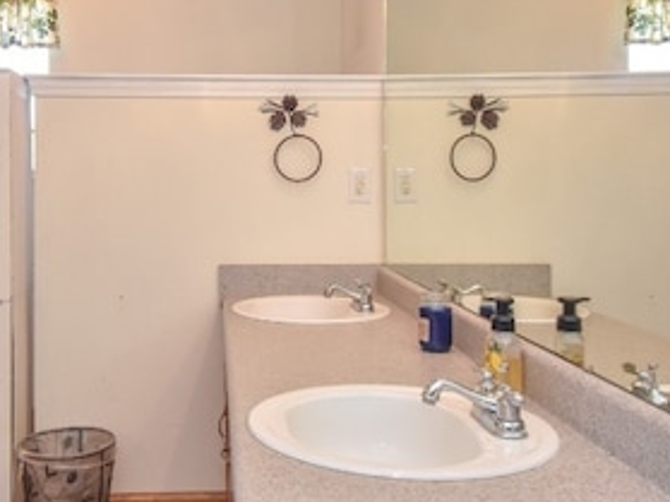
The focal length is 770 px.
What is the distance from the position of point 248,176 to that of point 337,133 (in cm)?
35

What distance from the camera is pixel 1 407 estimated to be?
2.39 m

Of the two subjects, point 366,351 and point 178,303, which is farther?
point 178,303

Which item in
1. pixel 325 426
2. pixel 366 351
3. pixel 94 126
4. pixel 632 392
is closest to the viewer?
pixel 632 392

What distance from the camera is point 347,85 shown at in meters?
2.73

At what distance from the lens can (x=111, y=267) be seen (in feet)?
8.67

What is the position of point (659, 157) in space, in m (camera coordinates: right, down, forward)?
(0.44, -0.13, 1.16)

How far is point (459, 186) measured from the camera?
85.2 inches

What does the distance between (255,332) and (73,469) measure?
0.83 meters

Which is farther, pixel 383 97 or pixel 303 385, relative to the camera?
pixel 383 97

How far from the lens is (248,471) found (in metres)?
1.09

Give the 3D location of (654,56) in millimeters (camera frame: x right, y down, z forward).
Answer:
(444, -281, 1175)

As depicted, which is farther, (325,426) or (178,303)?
(178,303)

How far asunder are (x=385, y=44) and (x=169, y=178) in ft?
2.99

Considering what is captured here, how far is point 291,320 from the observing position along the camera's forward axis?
2393 millimetres

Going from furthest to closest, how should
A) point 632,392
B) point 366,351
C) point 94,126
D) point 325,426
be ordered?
point 94,126
point 366,351
point 325,426
point 632,392

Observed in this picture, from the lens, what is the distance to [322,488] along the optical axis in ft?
3.45

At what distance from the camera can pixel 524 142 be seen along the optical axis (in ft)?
5.87

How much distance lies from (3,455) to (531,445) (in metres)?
1.82

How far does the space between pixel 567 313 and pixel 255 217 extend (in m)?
1.45

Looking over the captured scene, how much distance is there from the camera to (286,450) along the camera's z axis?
3.82 feet

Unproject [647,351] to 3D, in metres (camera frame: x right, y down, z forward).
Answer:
(0.44, 0.14, 1.22)

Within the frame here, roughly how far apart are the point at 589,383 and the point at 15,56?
10.6 ft
